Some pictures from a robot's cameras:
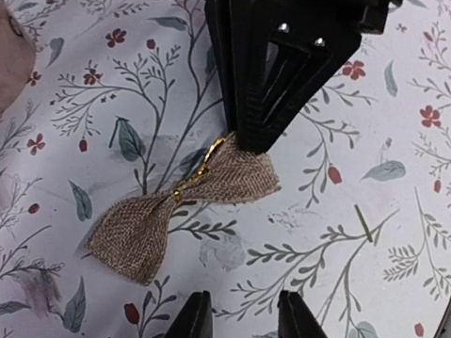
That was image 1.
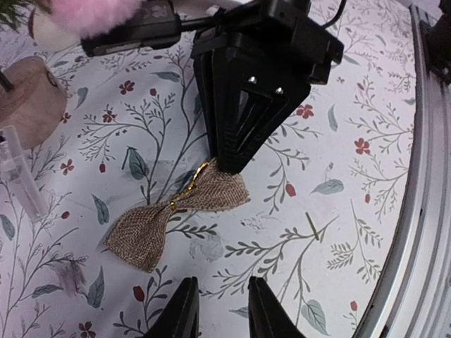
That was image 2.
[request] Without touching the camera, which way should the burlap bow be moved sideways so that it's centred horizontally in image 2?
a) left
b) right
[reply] b) right
